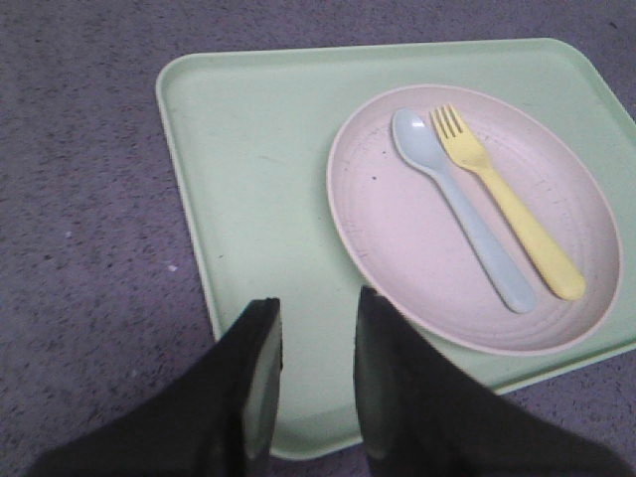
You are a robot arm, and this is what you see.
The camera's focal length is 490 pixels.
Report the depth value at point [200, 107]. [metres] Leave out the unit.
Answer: 0.334
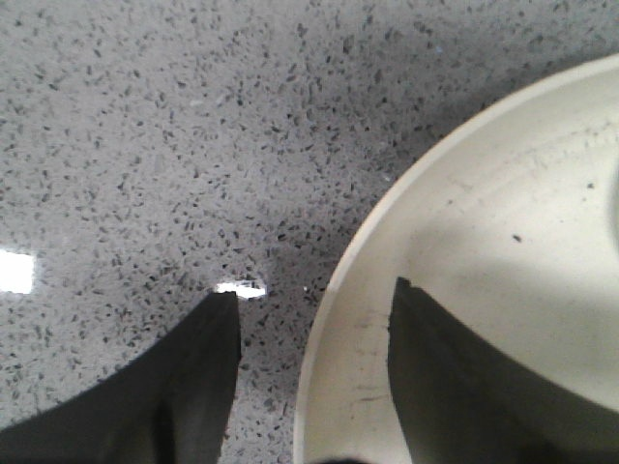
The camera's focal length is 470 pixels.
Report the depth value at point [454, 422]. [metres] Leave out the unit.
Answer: 0.082
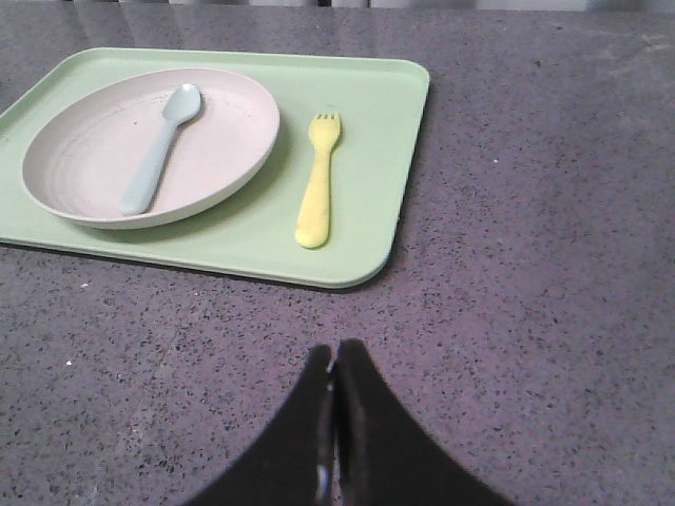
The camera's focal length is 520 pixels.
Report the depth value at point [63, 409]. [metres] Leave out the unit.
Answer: 0.285
